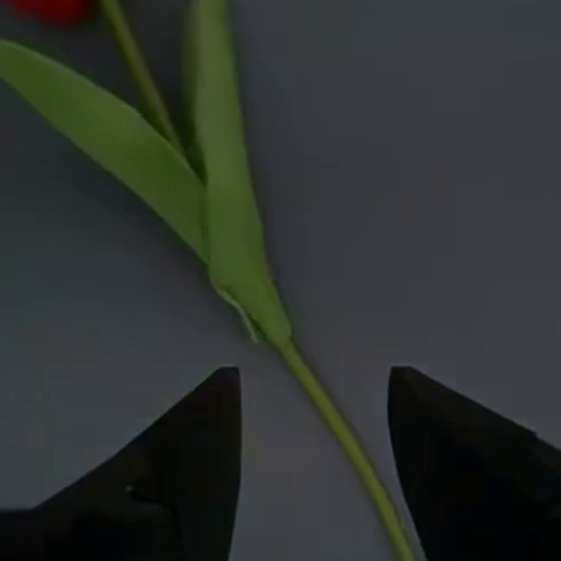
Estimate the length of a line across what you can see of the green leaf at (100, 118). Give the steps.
Real size ≈ 1.4 cm
Opposite edges: (77, 145), (118, 99)
Size in pixels = √((118 - 77)² + (145 - 99)²) = 62 px
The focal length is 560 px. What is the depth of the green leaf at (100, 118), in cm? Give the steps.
Distance = focal length × real size / size in pixels = 560 × 1.4 / 62 = 12.6 cm
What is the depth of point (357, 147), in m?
0.152
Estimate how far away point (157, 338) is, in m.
0.165
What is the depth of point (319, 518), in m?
0.189
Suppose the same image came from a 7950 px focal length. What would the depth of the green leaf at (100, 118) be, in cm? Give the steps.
Distance = focal length × real size / size in pixels = 7950 × 1.4 / 62 = 179.5 cm
